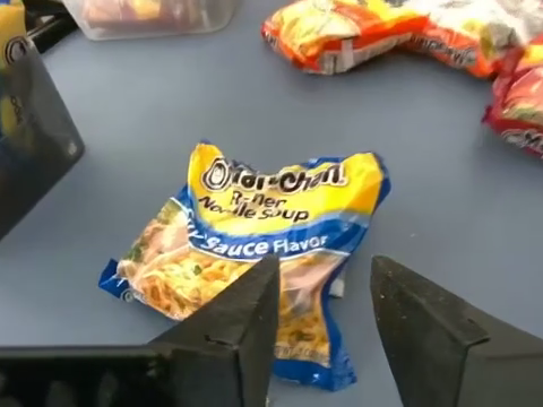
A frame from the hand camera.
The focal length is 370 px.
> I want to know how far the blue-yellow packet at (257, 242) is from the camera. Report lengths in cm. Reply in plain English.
The blue-yellow packet at (257, 242) has a depth from the camera of 16.8 centimetres.
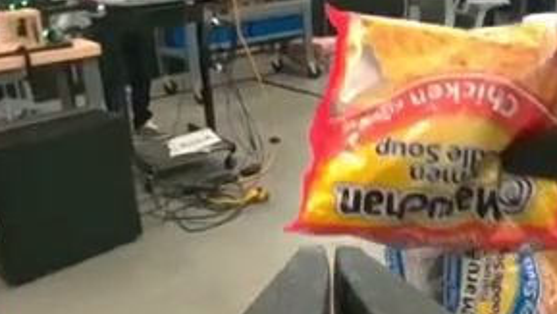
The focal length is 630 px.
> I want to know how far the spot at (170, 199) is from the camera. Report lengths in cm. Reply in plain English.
The spot at (170, 199) has a depth from the camera of 333.5 centimetres.
